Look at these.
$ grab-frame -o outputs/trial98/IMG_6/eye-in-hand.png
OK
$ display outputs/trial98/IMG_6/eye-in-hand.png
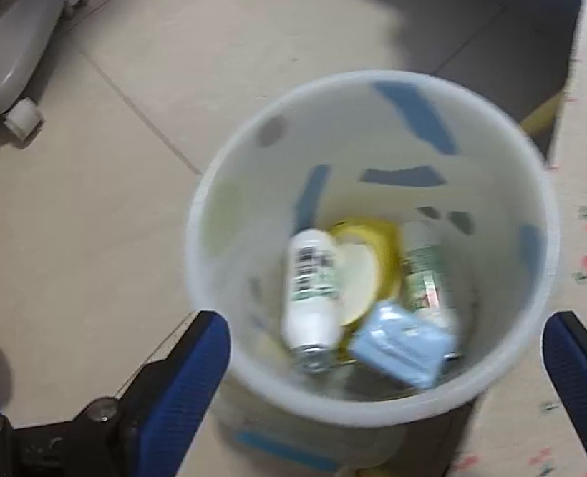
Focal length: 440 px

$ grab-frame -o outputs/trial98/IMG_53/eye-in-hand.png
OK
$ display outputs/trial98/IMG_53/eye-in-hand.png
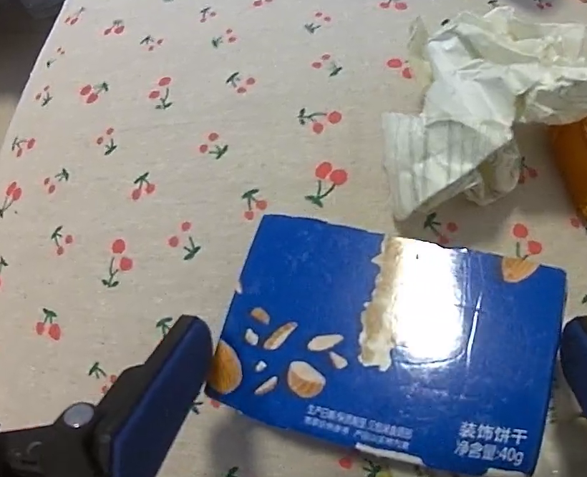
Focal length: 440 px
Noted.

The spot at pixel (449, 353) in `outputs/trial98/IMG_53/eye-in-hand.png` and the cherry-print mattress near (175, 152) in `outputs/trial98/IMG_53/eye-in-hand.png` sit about 13.1 centimeters from each other.
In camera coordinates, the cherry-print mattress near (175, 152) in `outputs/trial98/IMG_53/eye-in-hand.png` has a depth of 17.6 centimeters.
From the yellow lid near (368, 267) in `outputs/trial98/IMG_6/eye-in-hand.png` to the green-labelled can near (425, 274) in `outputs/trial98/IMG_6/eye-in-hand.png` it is 5.3 centimeters.
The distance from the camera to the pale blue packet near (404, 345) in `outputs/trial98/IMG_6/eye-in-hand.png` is 23.0 centimeters.
